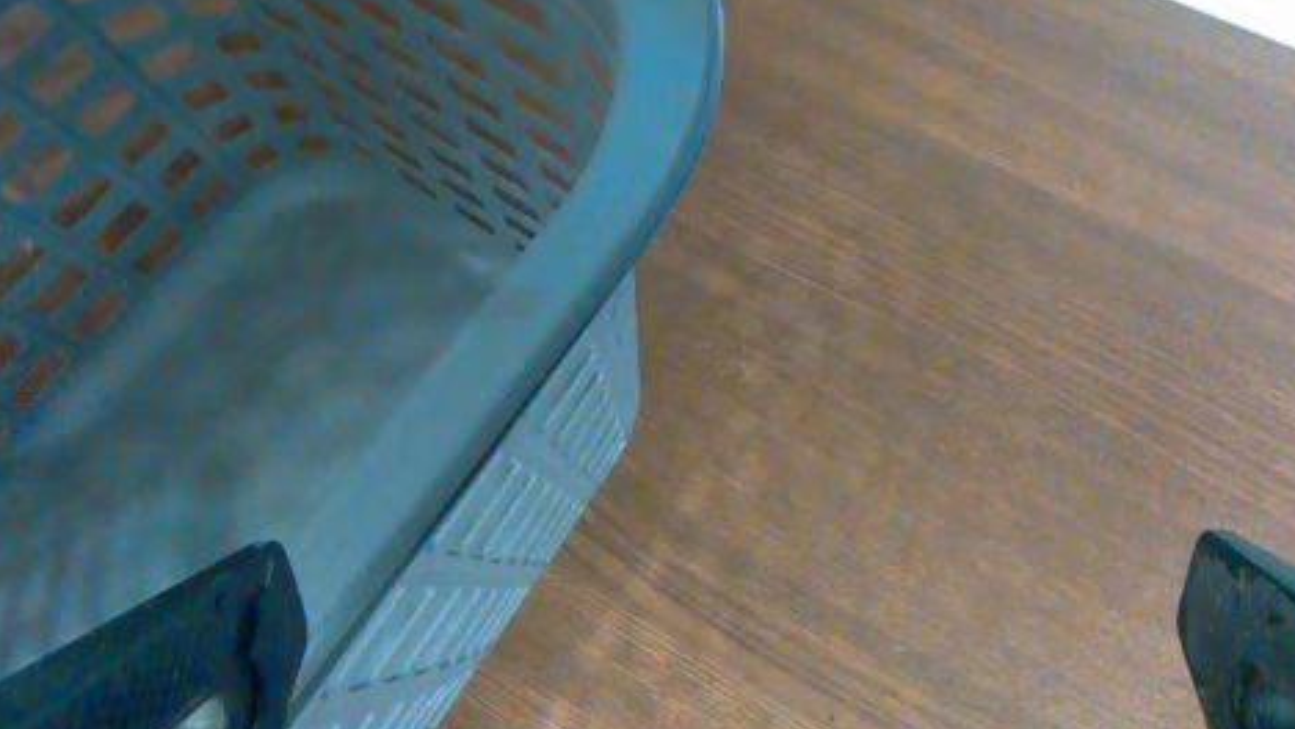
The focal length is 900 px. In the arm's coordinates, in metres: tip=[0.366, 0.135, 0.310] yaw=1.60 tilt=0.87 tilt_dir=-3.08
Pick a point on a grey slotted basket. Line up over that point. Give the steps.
Grey slotted basket: at (294, 15)
Where the gripper would land: (770, 647)
Gap right in the image ≈ -0.182 m
Gap up in the image ≈ 0.219 m
Image right, in the arm's axes = (cos(yaw), sin(yaw)) = (cos(1.60), sin(1.60)) = (-0.029, 1.000)
Image up, in the arm's axes = (-sin(yaw), cos(yaw)) = (-1.000, -0.029)
Move = gap right × image right + gap up × image up = -0.182 × (-0.029, 1.000) + 0.219 × (-1.000, -0.029) = (-0.214, -0.188) m
Goal = tip + move = (0.366, 0.135) + (-0.214, -0.188) = (0.152, -0.053) m
Length of the move = √((-0.214)² + (-0.188)²) = 0.285 m
Lined up before moving (within 0.02 m)? 0.285 ≥ 0.02, so no
